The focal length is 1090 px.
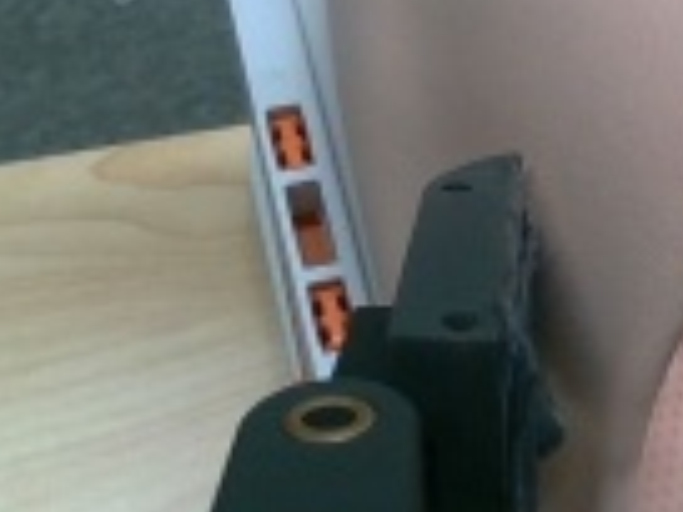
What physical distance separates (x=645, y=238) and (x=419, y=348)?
25 mm

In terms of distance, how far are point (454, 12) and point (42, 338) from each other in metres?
0.228

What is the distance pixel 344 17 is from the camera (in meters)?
0.153

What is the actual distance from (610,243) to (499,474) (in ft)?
0.082

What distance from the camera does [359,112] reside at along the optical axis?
14.9 centimetres

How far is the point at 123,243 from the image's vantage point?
33.5cm

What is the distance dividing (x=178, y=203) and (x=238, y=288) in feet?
0.107

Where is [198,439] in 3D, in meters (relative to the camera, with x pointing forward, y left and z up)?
(0.315, 0.038, -0.051)

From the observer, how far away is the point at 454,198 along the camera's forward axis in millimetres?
98

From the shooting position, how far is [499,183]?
0.099 m

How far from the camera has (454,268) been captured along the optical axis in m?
0.086

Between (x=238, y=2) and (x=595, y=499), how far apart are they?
100mm

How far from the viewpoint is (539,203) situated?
0.102 m

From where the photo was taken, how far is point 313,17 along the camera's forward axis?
0.165 meters

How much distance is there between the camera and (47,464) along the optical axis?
0.314 m

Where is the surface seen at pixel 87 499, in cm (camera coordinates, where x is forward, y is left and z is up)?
(31.0, 6.6, -6.5)

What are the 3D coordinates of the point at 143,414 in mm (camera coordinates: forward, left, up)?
(318, 53, -44)

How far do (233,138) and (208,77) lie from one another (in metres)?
0.745
